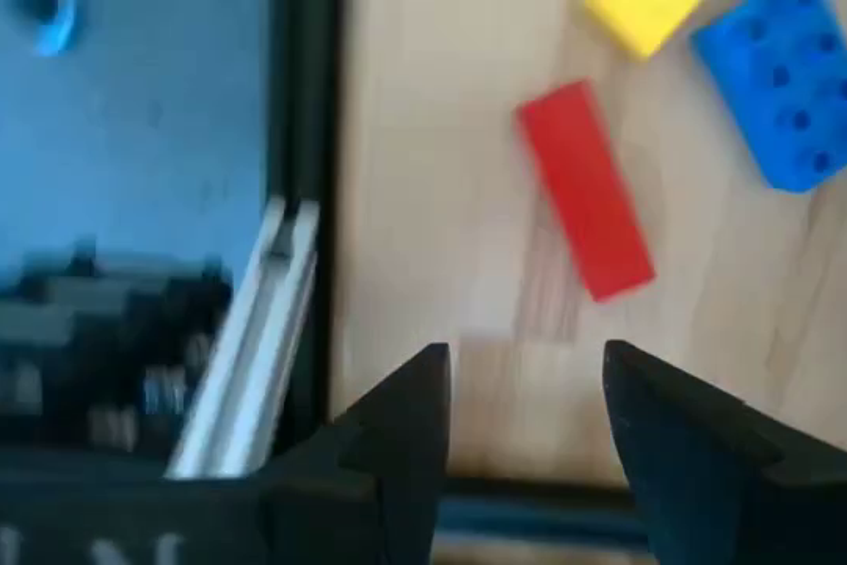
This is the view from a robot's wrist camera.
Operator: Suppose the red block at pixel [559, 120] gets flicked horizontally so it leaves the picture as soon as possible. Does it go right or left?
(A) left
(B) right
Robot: B
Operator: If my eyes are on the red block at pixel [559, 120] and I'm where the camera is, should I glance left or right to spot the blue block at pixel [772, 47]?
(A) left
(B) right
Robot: B
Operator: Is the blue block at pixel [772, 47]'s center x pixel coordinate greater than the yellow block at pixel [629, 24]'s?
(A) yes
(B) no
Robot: A
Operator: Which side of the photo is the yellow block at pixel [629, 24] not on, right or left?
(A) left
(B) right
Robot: A
